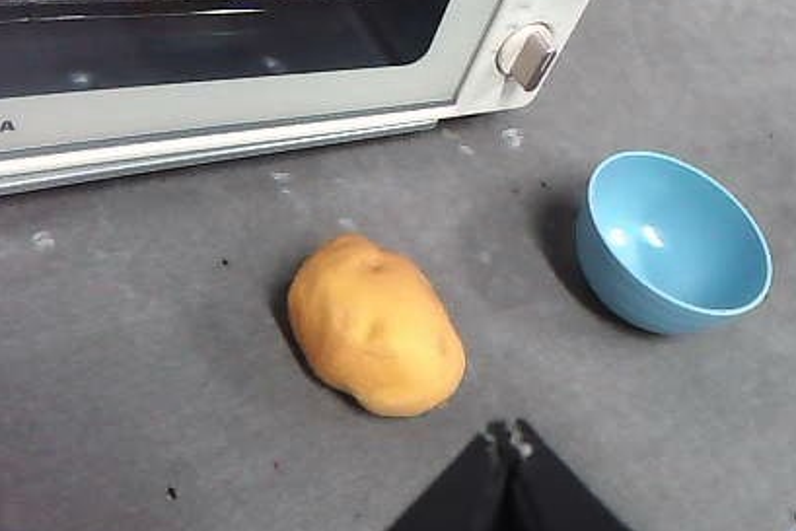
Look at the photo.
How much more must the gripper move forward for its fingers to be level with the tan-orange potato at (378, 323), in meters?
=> 0.256
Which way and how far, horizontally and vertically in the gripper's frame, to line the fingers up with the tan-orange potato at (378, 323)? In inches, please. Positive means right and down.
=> (-2.3, 3.5)
